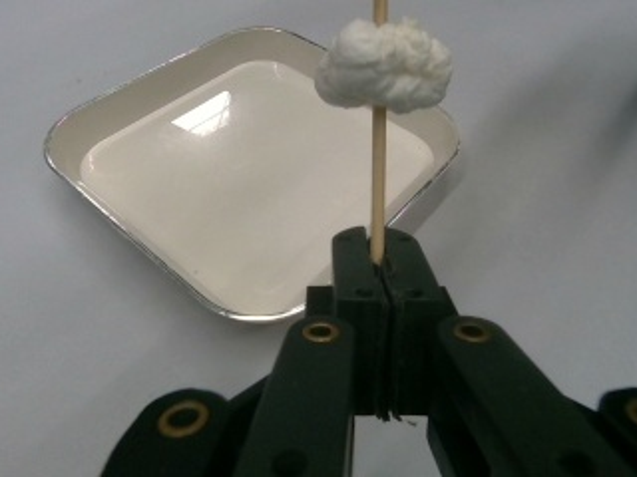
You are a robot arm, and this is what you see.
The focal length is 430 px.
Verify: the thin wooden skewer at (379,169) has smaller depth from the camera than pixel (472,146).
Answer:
yes
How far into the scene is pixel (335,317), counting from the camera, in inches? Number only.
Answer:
3.0
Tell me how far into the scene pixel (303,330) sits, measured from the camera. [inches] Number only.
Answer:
2.9
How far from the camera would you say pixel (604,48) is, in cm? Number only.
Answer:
30.0
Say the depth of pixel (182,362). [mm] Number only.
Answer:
153
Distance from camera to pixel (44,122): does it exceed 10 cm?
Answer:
yes
